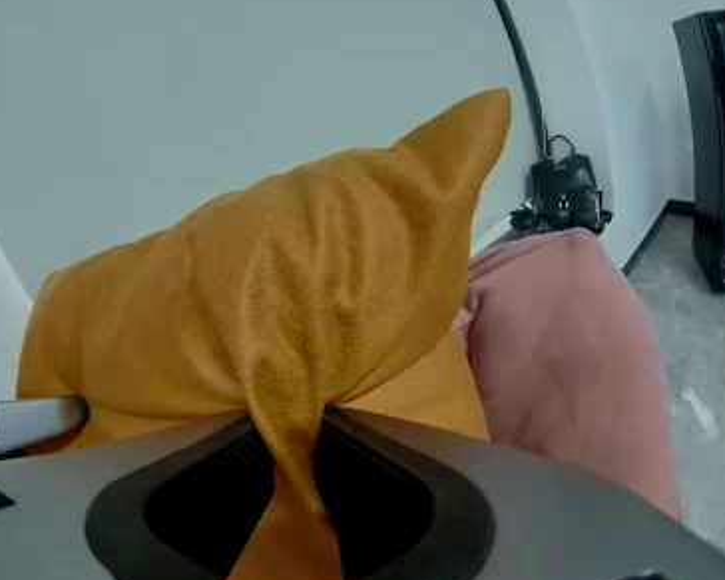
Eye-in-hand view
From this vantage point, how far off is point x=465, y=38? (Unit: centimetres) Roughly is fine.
81 centimetres

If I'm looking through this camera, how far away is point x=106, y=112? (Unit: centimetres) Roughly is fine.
43 centimetres

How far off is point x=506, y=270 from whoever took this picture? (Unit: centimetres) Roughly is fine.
25 centimetres

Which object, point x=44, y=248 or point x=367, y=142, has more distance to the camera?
point x=367, y=142

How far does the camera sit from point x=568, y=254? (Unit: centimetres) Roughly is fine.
22 centimetres

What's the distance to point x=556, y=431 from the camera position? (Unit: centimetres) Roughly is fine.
20 centimetres

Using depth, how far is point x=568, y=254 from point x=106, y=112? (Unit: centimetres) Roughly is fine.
81 centimetres

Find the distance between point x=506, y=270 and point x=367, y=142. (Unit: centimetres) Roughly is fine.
64 centimetres

